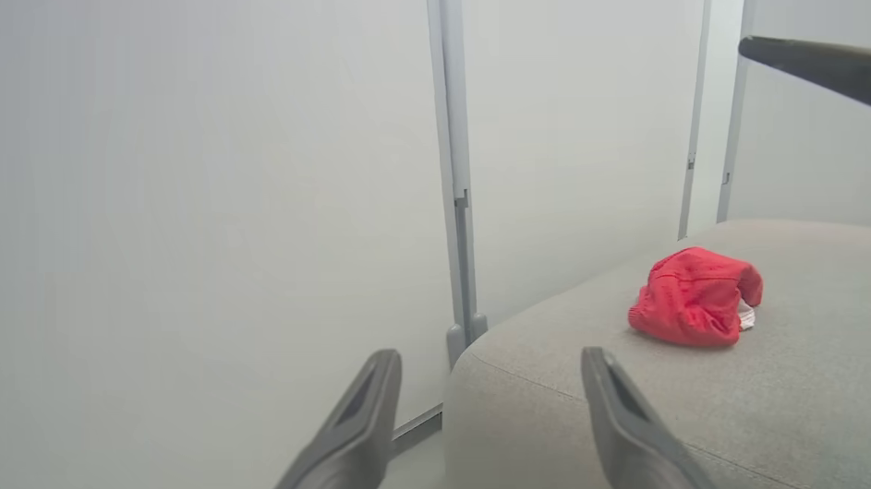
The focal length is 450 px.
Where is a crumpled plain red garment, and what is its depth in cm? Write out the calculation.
Position in the image: (693, 296)
Edge pixels: (682, 346), (712, 252)
Apparent size = sqrt((712 - 682)^2 + (346 - 252)^2) = 99 px
Real size: about 11.0 cm
Depth = focal length * real size / apparent size = 450 * 11.0 / 99 = 50.0 cm
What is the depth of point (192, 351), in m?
0.555
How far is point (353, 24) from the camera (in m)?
0.613
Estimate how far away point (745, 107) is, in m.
1.214
